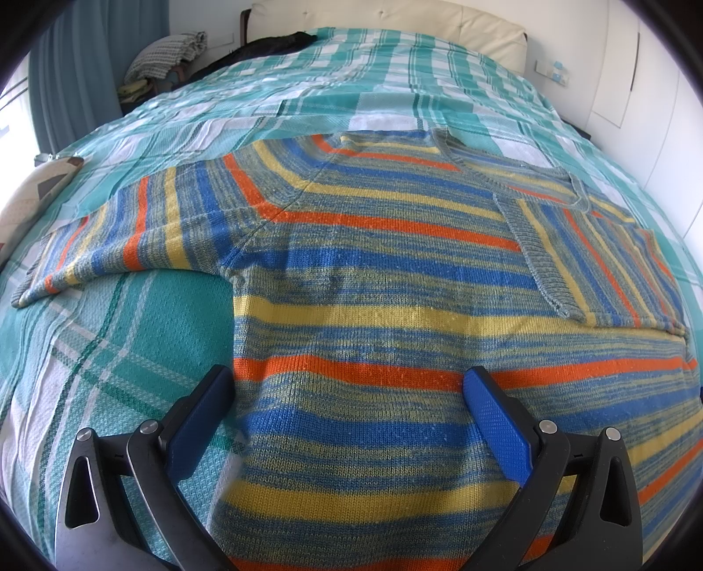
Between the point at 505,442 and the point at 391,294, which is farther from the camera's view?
the point at 391,294

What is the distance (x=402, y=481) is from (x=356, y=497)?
1.5cm

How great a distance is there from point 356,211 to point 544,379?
0.410 ft

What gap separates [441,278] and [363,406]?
6.7cm

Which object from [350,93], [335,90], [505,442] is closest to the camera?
[505,442]

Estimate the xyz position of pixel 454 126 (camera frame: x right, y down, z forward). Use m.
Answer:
(0.130, -0.203, 0.269)

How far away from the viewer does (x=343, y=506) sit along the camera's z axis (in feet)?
0.206

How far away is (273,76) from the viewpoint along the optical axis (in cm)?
66.4

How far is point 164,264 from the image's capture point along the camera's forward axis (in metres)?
0.118

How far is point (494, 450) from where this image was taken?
6.6 centimetres

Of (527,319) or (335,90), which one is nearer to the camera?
(527,319)

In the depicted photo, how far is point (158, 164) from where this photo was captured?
196mm

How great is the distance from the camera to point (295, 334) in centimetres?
10.0

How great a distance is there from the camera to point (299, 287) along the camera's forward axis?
113 millimetres

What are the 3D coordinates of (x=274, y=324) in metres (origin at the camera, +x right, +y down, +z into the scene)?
(-0.028, 0.013, 0.102)

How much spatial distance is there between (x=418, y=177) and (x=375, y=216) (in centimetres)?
6.1

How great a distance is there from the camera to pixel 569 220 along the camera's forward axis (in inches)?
6.28
